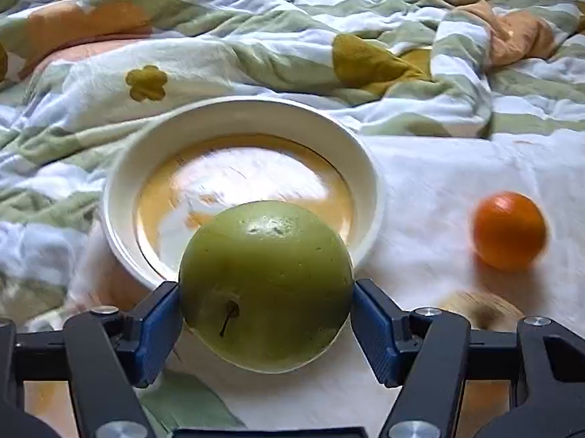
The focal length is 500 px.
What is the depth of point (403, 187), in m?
0.38
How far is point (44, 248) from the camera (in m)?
0.54
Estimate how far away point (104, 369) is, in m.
0.08
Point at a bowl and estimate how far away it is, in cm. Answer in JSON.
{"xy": [217, 117], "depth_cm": 40.2}
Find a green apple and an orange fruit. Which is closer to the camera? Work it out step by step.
Green apple: pixel (265, 276), depth ≈ 12.4 cm
Orange fruit: pixel (509, 231), depth ≈ 30.0 cm
Depths: 12.4 < 30.0
Answer: green apple
